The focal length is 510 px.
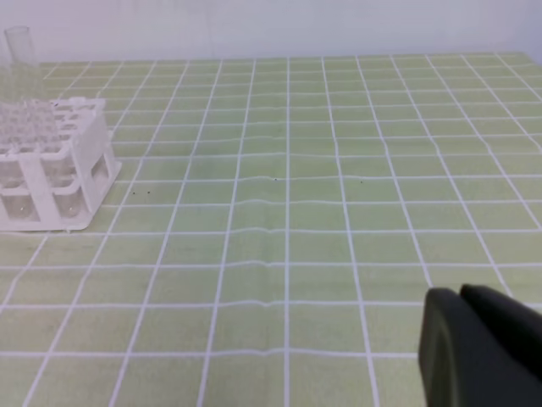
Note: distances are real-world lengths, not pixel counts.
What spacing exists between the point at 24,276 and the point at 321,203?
233mm

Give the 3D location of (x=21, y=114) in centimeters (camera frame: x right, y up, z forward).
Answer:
(-19.3, 8.4, 41.8)

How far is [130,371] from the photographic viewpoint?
0.30 m

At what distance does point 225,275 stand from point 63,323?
0.11 m

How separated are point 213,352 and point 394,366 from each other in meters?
0.10

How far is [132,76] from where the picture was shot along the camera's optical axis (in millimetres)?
704

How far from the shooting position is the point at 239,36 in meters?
0.74

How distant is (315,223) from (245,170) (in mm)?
106

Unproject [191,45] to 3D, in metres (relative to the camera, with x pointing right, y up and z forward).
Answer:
(-0.102, 0.251, 0.752)

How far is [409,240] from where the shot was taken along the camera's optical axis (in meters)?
0.38

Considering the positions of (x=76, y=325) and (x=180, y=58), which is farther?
(x=180, y=58)

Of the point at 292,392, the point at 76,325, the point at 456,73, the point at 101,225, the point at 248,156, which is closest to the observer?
the point at 292,392

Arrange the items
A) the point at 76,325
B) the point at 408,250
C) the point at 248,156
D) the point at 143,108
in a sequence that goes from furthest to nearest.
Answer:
1. the point at 143,108
2. the point at 248,156
3. the point at 408,250
4. the point at 76,325

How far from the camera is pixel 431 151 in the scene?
1.623 feet

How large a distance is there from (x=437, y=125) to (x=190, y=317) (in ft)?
1.14

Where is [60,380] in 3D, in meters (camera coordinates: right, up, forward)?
(-0.114, -0.092, 0.294)

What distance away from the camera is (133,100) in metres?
0.63

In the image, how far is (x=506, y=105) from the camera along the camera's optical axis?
1.879 feet

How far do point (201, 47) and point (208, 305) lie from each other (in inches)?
20.40

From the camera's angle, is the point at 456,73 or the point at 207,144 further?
the point at 456,73

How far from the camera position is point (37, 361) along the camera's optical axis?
0.31 m

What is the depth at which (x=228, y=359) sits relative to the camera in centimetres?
30.0

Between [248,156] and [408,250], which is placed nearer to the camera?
[408,250]
